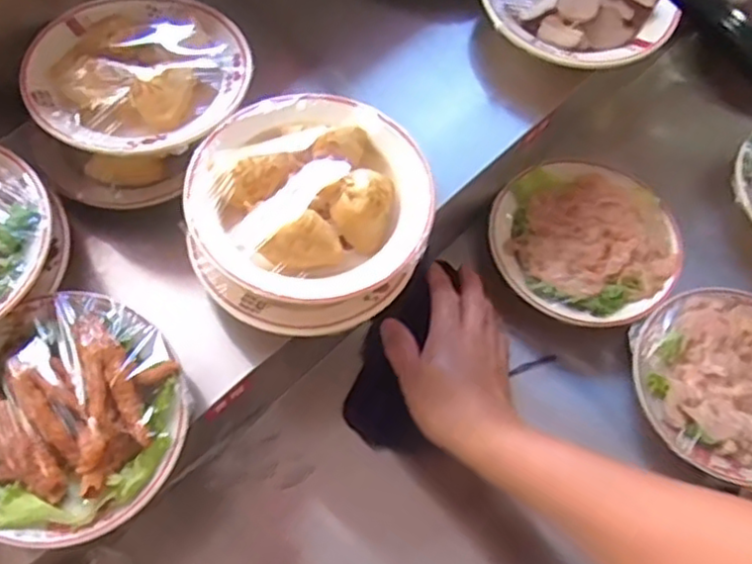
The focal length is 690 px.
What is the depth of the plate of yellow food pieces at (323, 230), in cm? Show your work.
Edges: (183, 214), (434, 214)
Actual size ≈ 16.1 cm
Apparent size = 434 - 183 = 251 px
Depth = focal length × actual size / apparent size = 690 × 16.1 / 251 = 44.3 cm
